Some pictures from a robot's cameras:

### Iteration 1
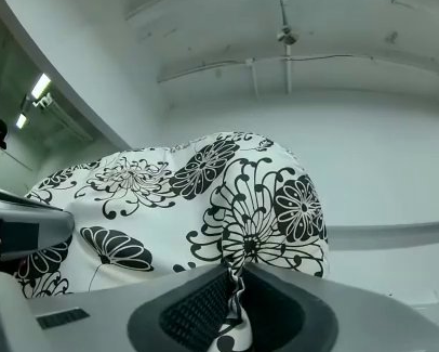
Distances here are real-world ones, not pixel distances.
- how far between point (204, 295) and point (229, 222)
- The 3D distance between point (204, 295) and point (229, 222) comes to 4.9 centimetres.

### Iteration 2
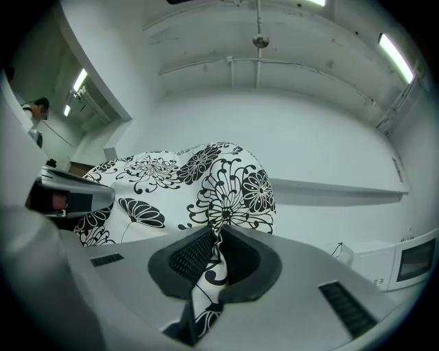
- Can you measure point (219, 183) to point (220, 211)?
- Measured in 3D, the distance from point (219, 183) to point (220, 211) is 3.3 centimetres.
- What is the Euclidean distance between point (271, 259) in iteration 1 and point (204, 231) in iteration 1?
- The vector from point (271, 259) in iteration 1 to point (204, 231) in iteration 1 has a length of 5.5 centimetres.
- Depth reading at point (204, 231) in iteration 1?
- From the lens, point (204, 231) in iteration 1 is about 12.3 centimetres away.
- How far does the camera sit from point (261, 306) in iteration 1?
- Point (261, 306) in iteration 1 is at a depth of 7.3 centimetres.
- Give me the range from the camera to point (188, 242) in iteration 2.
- The distance between the camera and point (188, 242) in iteration 2 comes out to 6.5 centimetres.
